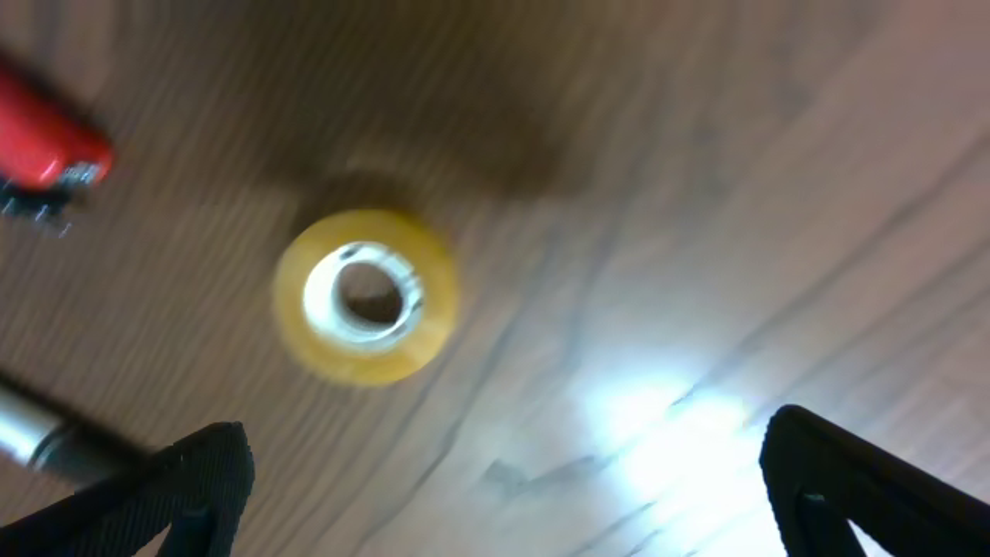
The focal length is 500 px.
The tape roll has a width of 0.057 meters.
